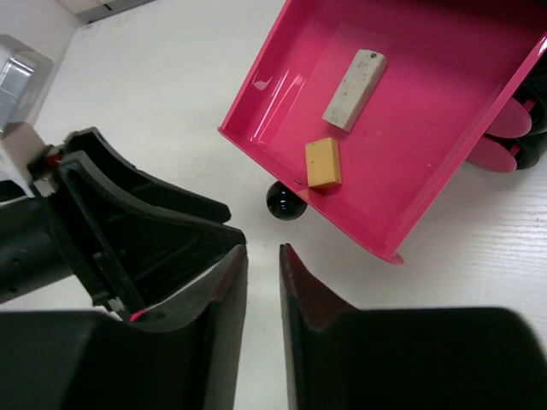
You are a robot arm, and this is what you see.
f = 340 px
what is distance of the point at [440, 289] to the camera About 0.280 meters.
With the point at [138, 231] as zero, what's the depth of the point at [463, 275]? About 0.077 meters.
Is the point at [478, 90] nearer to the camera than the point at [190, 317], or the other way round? The point at [190, 317].
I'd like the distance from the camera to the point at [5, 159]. About 0.162 meters.
